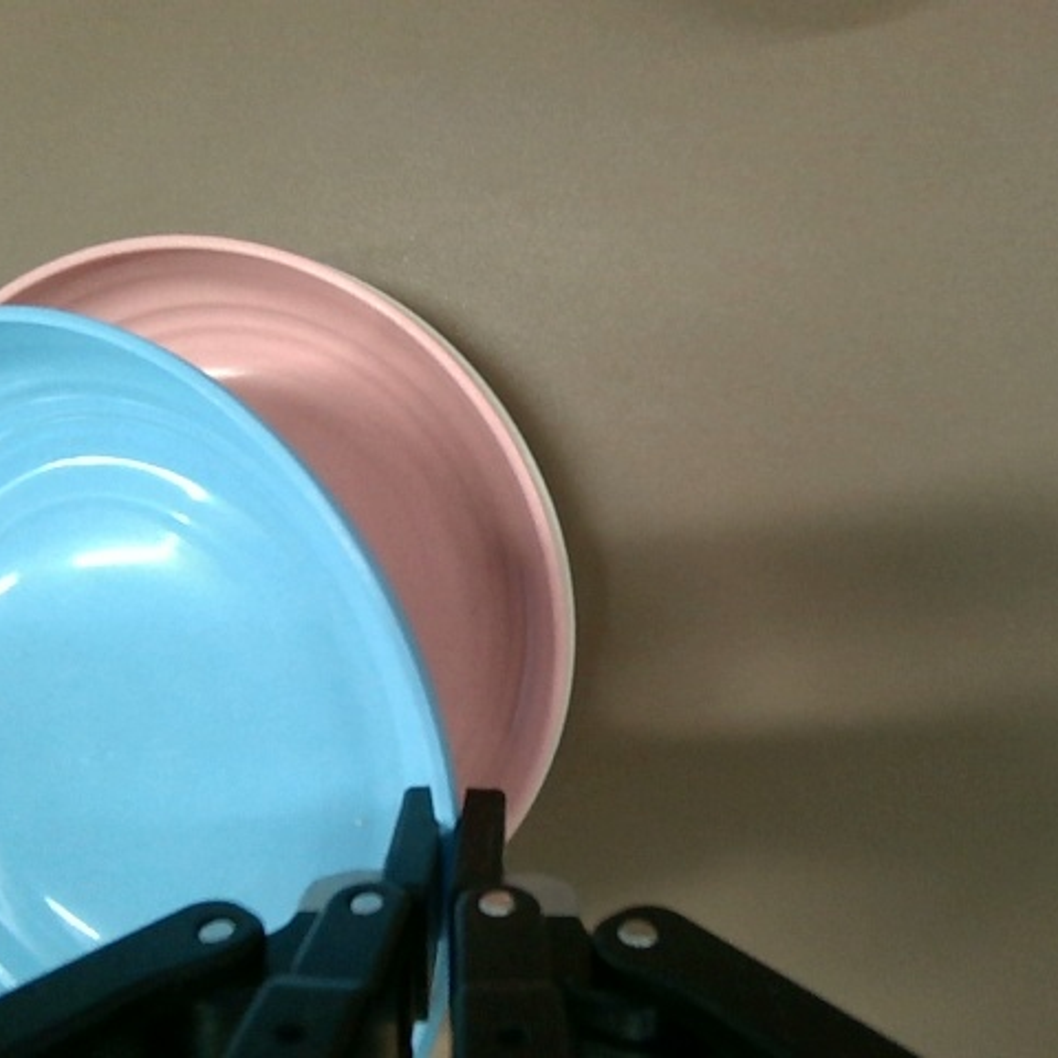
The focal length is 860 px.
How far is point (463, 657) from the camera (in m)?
0.233
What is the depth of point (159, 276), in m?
0.219
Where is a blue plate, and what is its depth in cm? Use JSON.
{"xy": [115, 684], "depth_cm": 16.6}
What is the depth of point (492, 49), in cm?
22.7
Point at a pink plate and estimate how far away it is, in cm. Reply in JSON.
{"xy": [393, 419], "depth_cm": 23.0}
